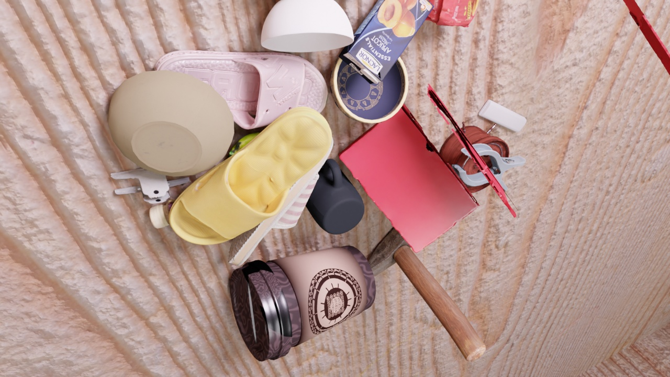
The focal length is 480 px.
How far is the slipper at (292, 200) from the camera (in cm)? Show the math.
Opposite edges: (331, 149), (229, 252)
Real span across the view ≈ 22.7 cm
Span in pixels = √((331 − 229)² + (252 − 149)²) = 145 px
Depth = focal length × real span ÷ span in pixels = 480 × 22.7 ÷ 145 = 75.1 cm
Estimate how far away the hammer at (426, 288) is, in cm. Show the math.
Opposite edges: (378, 243), (473, 361)
Real span across the view ≈ 28.8 cm
Span in pixels = √((473 − 378)² + (361 − 243)²) = 151 px
Depth = focal length × real span ÷ span in pixels = 480 × 28.8 ÷ 151 = 91.5 cm
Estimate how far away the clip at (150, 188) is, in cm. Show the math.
Opposite edges: (110, 174), (190, 181)
Real span across the view ≈ 10.9 cm
Span in pixels = √((190 − 110)² + (181 − 174)²) = 80 px
Depth = focal length × real span ÷ span in pixels = 480 × 10.9 ÷ 80 = 65.4 cm
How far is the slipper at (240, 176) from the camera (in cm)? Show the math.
Opposite edges: (181, 238), (329, 125)
Real span across the view ≈ 24.7 cm
Span in pixels = √((329 − 181)² + (238 − 125)²) = 186 px
Depth = focal length × real span ÷ span in pixels = 480 × 24.7 ÷ 186 = 63.7 cm
